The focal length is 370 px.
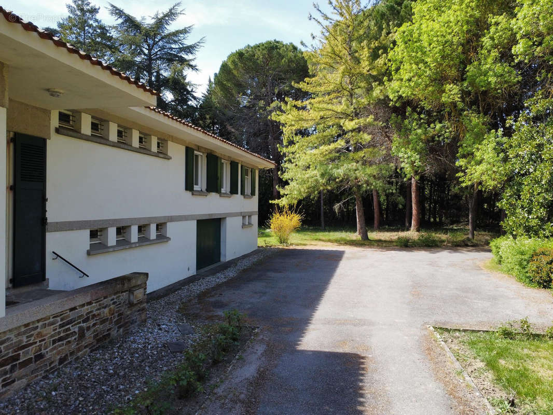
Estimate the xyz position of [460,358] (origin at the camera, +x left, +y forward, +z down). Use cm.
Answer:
(-252, 512, 207)

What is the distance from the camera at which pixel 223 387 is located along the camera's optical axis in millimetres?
4266

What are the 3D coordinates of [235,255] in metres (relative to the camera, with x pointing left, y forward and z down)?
(1.58, 14.30, 1.84)

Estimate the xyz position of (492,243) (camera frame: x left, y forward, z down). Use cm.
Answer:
(-784, 1355, 131)

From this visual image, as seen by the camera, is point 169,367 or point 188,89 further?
point 188,89

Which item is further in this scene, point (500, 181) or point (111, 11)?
point (111, 11)

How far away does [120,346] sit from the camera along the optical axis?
5184 mm

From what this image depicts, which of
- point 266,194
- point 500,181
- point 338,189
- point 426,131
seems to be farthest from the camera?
point 266,194

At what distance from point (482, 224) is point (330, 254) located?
17.7 m

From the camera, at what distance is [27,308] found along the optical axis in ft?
12.9

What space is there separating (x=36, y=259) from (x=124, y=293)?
1.34 metres

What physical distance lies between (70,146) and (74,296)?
2.77 meters

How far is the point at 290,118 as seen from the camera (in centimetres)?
1803

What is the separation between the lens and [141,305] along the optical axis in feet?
20.0

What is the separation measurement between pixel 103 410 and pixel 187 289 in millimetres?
5549

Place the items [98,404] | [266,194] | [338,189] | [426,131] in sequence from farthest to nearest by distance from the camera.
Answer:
[266,194] > [338,189] > [426,131] > [98,404]

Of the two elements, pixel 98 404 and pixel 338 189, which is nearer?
pixel 98 404

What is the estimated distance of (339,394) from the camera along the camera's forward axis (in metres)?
4.17

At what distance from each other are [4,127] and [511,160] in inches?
534

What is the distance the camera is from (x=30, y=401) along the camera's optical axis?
3658 millimetres

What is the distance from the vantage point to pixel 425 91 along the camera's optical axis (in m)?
15.5

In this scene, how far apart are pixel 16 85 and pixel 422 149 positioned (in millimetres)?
15428

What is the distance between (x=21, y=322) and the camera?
3.84 m
